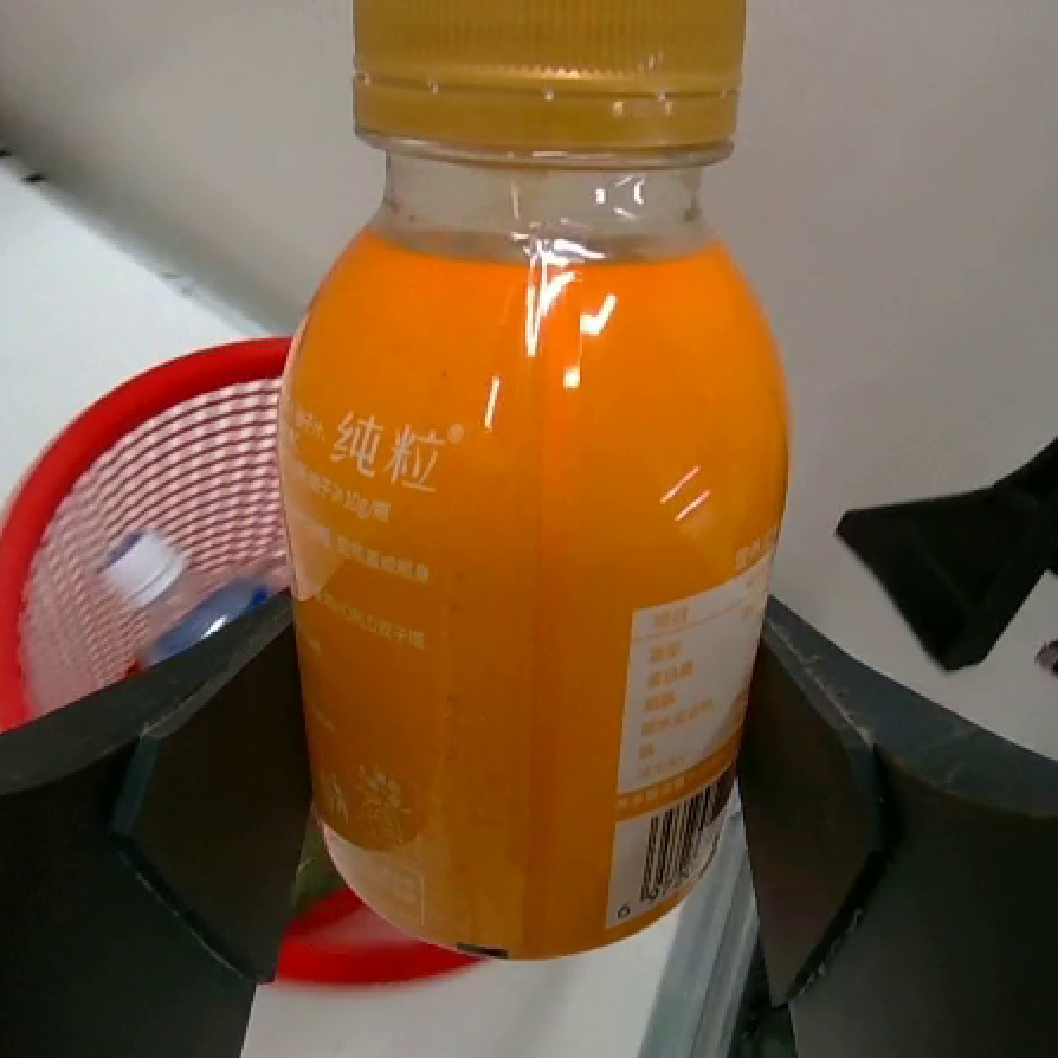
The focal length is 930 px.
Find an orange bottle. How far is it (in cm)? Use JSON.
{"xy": [536, 401], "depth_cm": 8.2}
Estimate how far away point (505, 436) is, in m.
0.08
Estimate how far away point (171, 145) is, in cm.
67.8
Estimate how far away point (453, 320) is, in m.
0.08
